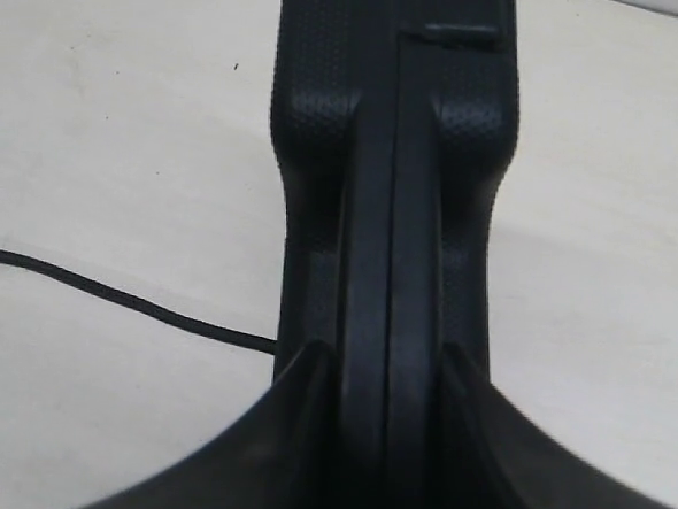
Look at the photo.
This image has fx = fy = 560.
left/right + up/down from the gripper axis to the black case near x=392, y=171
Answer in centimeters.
Right 0.4 centimeters, then up 4.8 centimeters.

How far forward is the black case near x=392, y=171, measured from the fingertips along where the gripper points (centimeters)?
1.5 centimeters.

